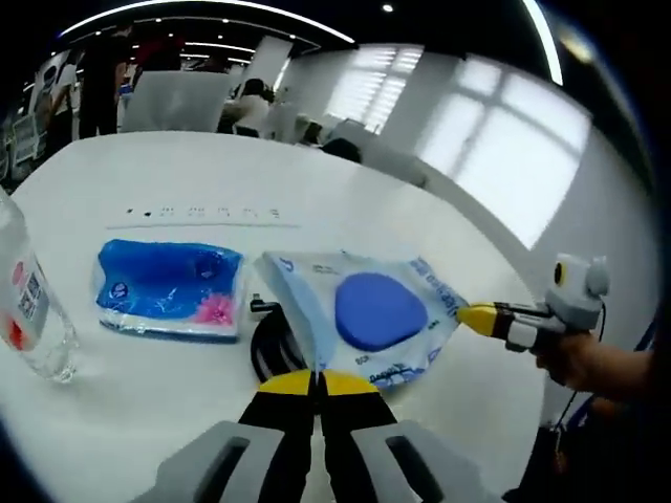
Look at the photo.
Q: How far back from the lens is the wipes pack at [367, 314]? No need to be exact.
A: 163 mm
Q: How far apart are the white table at [210, 178] and the wipes pack at [367, 314] in real space, point to point? No need to be exact.
A: 369 mm
Q: how far is the point at [351, 226] from the blue tissue pack at [168, 289] in real life
No need to be exact.
A: 298 mm
Q: Distance, the point at [166, 352] to the point at [238, 294]? No need to be exact.
A: 86 mm
